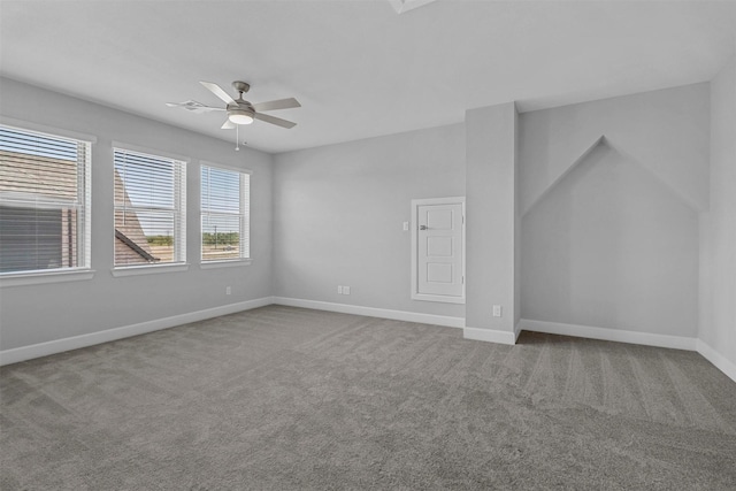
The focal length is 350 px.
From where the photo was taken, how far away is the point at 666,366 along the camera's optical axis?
3.32m

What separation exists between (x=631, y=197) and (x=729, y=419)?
2511 millimetres

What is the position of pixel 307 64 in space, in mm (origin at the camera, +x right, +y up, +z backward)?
(-546, 1634, -3127)

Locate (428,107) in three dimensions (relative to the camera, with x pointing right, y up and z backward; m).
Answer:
(0.73, 1.67, -4.19)

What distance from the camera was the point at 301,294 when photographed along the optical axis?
20.3 feet

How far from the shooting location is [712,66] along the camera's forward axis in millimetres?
3164

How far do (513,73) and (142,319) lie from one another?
5.19 metres

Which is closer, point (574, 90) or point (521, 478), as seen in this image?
point (521, 478)

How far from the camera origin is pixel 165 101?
13.1 feet

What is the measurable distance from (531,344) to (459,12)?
135 inches

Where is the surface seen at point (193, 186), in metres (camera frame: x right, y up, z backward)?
(-2.60, 0.87, -5.15)

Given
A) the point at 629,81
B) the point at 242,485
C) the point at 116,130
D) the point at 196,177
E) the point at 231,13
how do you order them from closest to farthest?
the point at 242,485 < the point at 231,13 < the point at 629,81 < the point at 116,130 < the point at 196,177

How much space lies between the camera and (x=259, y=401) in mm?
2637

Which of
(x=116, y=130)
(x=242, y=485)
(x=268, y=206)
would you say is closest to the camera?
(x=242, y=485)

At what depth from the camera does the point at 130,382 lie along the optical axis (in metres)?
2.99

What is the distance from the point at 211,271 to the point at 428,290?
3.35m

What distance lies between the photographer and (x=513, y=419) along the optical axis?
2.39m

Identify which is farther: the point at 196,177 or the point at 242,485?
the point at 196,177

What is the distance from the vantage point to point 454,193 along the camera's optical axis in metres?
4.81

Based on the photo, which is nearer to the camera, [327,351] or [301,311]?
[327,351]

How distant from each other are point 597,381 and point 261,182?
5.61m

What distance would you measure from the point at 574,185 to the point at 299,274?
443 centimetres

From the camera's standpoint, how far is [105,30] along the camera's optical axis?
8.62ft
